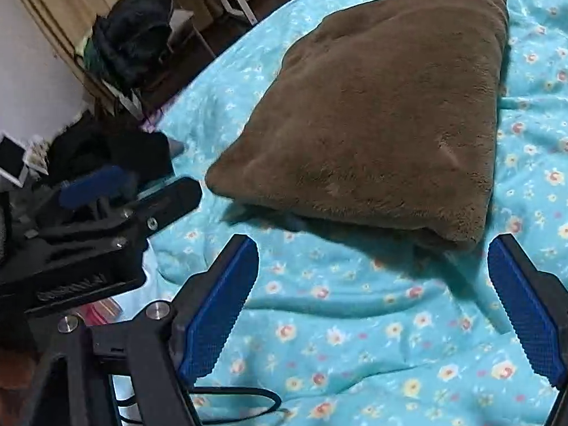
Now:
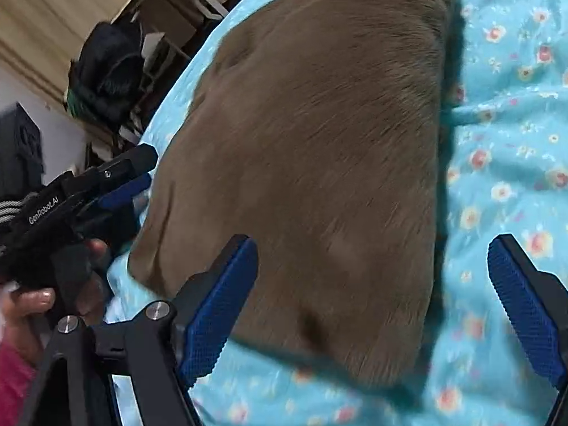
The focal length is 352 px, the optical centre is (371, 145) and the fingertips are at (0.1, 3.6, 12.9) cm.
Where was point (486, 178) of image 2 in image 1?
[521, 140]
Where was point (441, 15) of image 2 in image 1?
[503, 38]
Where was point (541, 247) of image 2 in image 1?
[556, 178]
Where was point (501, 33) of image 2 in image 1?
[535, 58]
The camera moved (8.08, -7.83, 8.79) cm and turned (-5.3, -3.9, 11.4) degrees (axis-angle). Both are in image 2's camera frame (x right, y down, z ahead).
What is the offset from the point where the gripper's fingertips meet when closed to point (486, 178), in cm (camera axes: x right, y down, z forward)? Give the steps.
In image 1: (521, 140)
Lens distortion: small
Without the rotation = (521, 140) rotated by (5.3, 3.9, -11.4) degrees = (544, 73)
Parallax in y = 73 - 178 = -105 px
Pixels from centre = 73 - 145 = -72 px
Depth = (focal length * move down - pixels from centre * move ahead) / parallax = (352 * (-7.83) - (-72) * 8.79) / (-105) = (-2756.16 - (-632.88)) / (-105) = -2123.28 / (-105) = 20.2 cm
Right of the camera ~ 6.8 cm
Down from the camera ~ 2.0 cm
Offset = (right, down, depth) - fingertips = (6.8, 2.0, 20.2) - (0.1, 3.6, 12.9) = (6.7, -1.6, 7.3) cm
If I closed now, would that point be between the fingertips? no
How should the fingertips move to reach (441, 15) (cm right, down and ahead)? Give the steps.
In image 1: (503, 38)
Lens distortion: too large to triangulate
Estimated depth ~ 22.6 cm
Right of the camera ~ 4.8 cm
Down from the camera ~ -8.9 cm
Offset = (right, down, depth) - fingertips = (4.8, -8.9, 22.6) - (0.1, 3.6, 12.9) = (4.7, -12.5, 9.7) cm
If I closed now, would that point be between the fingertips? no
